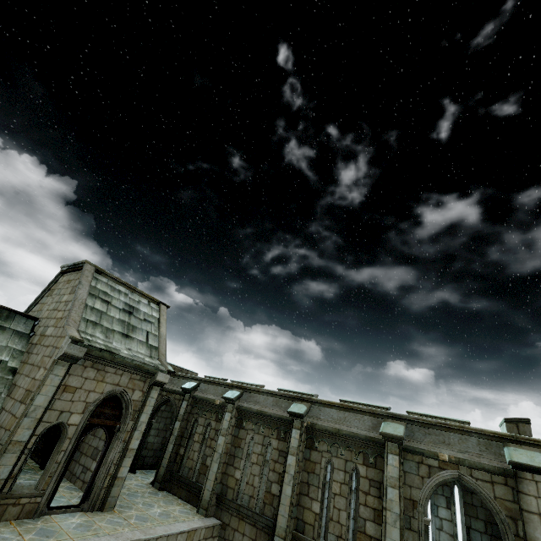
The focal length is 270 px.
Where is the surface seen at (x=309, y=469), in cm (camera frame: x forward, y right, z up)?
(1056, 153, -777)

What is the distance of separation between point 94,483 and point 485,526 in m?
13.9

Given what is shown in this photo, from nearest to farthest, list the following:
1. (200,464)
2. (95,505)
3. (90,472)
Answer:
(95,505) → (90,472) → (200,464)

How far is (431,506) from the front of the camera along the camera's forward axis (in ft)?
34.4

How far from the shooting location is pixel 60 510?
28.5 ft

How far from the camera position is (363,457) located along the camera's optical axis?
990cm

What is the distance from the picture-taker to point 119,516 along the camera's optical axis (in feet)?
31.2

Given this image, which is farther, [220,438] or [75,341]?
[220,438]

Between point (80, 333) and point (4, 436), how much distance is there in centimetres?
332

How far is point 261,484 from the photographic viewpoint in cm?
1123

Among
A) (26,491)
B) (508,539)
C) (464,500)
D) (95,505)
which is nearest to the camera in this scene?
(508,539)

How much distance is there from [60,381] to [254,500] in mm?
8707

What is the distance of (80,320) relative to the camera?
10023 mm

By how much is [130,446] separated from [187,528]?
355 cm

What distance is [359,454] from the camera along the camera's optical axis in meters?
10.0

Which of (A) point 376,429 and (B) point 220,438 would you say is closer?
(A) point 376,429

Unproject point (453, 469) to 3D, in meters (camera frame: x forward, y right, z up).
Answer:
(8.40, 5.68, -6.18)

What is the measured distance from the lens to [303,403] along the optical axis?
1175 centimetres

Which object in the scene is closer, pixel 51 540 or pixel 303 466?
pixel 51 540

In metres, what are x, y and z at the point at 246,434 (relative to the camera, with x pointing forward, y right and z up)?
(12.60, -1.12, -7.62)

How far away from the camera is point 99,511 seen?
31.0 feet

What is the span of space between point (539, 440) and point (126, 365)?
1369cm

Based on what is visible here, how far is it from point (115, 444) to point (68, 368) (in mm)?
3476
